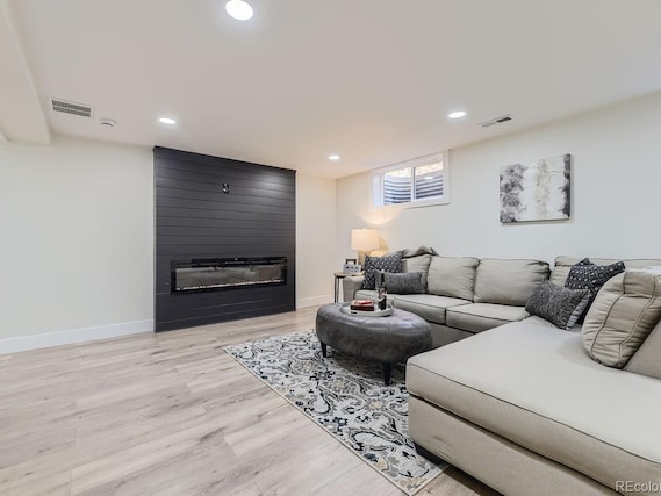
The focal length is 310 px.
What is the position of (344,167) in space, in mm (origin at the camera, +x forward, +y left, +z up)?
(5005, -210, 1287)

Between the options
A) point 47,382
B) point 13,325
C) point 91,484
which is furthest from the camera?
point 13,325

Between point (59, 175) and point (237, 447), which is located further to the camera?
point (59, 175)

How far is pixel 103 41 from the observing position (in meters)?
1.82

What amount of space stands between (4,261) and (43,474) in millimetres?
2733

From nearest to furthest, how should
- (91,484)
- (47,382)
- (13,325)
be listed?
(91,484), (47,382), (13,325)

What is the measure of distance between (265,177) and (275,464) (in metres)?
4.01

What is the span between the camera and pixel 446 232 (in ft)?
13.8

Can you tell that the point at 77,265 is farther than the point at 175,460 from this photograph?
Yes

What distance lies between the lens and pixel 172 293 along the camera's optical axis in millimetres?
3952

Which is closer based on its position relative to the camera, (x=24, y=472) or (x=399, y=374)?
(x=24, y=472)

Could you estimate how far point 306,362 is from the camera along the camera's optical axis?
9.45 feet

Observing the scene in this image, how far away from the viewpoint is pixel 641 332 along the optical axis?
61.7 inches

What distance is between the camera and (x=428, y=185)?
4.50m

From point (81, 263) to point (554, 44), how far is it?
4.75 meters

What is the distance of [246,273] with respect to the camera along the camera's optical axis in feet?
15.4

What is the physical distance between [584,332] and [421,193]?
3.06 m

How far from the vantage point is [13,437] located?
1765 millimetres

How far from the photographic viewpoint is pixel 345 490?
56.5 inches

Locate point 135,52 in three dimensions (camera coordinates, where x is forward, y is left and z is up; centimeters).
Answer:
(194, 125, 125)

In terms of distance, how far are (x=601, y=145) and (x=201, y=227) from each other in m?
4.50

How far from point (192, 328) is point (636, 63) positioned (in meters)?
4.93

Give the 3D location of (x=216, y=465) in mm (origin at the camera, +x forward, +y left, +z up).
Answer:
(1589, 594, -1126)
